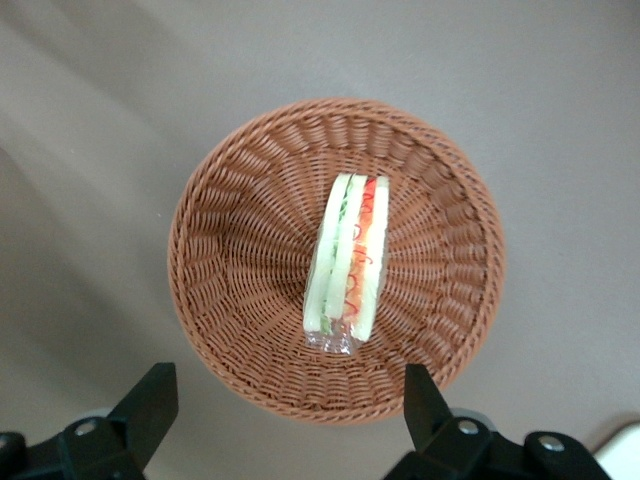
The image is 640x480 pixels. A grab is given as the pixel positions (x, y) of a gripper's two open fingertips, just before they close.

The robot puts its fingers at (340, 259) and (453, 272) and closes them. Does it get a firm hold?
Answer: No

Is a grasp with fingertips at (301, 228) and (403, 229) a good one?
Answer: Yes

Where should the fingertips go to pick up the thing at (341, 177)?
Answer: [[294, 257], [402, 270]]

